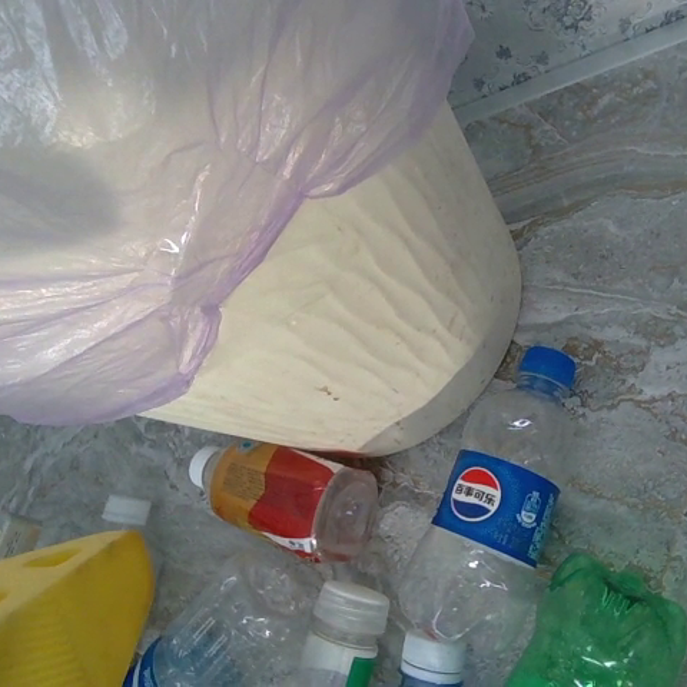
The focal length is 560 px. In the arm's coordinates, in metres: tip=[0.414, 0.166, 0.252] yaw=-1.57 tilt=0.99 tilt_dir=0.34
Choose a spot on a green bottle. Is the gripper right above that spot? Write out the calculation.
Green bottle: at (598, 624)
Spot straight below the gripper: (622, 591)
Error right in the image ~ -0.011 m
Error up in the image ~ -0.012 m
Image right, in the arm's axes = (cos(yaw), sin(yaw)) = (cos(-1.57), sin(-1.57)) = (0.001, -1.000)
Image up, in the arm's axes = (-sin(yaw), cos(yaw)) = (1.000, 0.001)
Move = error right * image right + error up * image up = -0.011 * (0.001, -1.000) + (-0.012) * (1.000, 0.001) = (-0.012, 0.011) m
Target = tip + move = (0.414, 0.166) + (-0.012, 0.011) = (0.402, 0.177) m
Length of the move = sqrt((-0.012)**2 + 0.011**2) = 0.016 m
Lined up (within 0.02 m)? 0.016 < 0.02, so yes
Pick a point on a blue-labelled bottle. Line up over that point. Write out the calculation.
Blue-labelled bottle: at (495, 501)
Spot straight below the gripper: (622, 591)
Error right in the image ~ -0.050 m
Error up in the image ~ 0.042 m
Image right, in the arm's axes = (cos(yaw), sin(yaw)) = (cos(-1.57), sin(-1.57)) = (0.001, -1.000)
Image up, in the arm's axes = (-sin(yaw), cos(yaw)) = (1.000, 0.001)
Move = error right * image right + error up * image up = -0.050 * (0.001, -1.000) + 0.042 * (1.000, 0.001) = (0.042, 0.050) m
Target = tip + move = (0.414, 0.166) + (0.042, 0.050) = (0.456, 0.216) m
Length of the move = sqrt(0.042**2 + 0.050**2) = 0.065 m
Already lined up (within 0.02 m)? 0.065 >= 0.02, so no
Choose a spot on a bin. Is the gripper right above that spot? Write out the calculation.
Bin: at (348, 344)
Spot straight below the gripper: (622, 591)
Error right in the image ~ -0.074 m
Error up in the image ~ 0.092 m
Image right, in the arm's axes = (cos(yaw), sin(yaw)) = (cos(-1.57), sin(-1.57)) = (0.001, -1.000)
Image up, in the arm's axes = (-sin(yaw), cos(yaw)) = (1.000, 0.001)
Move = error right * image right + error up * image up = -0.074 * (0.001, -1.000) + 0.092 * (1.000, 0.001) = (0.092, 0.074) m
Target = tip + move = (0.414, 0.166) + (0.092, 0.074) = (0.506, 0.240) m
Length of the move = sqrt(0.092**2 + 0.074**2) = 0.118 m
Lined up (within 0.02 m)? 0.118 >= 0.02, so no
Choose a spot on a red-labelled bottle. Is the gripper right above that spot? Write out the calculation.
Red-labelled bottle: at (282, 494)
Spot straight below the gripper: (622, 591)
Error right in the image ~ -0.177 m
Error up in the image ~ 0.058 m
Image right, in the arm's axes = (cos(yaw), sin(yaw)) = (cos(-1.57), sin(-1.57)) = (0.001, -1.000)
Image up, in the arm's axes = (-sin(yaw), cos(yaw)) = (1.000, 0.001)
Move = error right * image right + error up * image up = -0.177 * (0.001, -1.000) + 0.058 * (1.000, 0.001) = (0.058, 0.177) m
Target = tip + move = (0.414, 0.166) + (0.058, 0.177) = (0.472, 0.343) m
Length of the move = sqrt(0.058**2 + 0.177**2) = 0.186 m
Lined up (within 0.02 m)? 0.186 >= 0.02, so no
